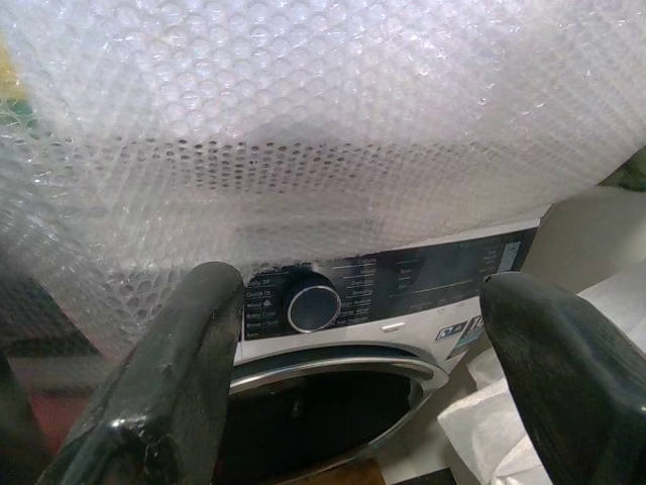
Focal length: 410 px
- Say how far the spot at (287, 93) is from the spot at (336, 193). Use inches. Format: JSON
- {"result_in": 3.1}
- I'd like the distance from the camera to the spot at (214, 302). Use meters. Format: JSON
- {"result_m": 0.076}
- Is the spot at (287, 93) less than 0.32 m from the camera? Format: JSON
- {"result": true}
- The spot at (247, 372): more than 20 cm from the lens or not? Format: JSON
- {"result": true}
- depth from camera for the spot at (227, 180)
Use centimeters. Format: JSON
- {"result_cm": 21.4}
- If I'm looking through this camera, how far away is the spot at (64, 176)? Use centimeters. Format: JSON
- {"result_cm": 18.0}
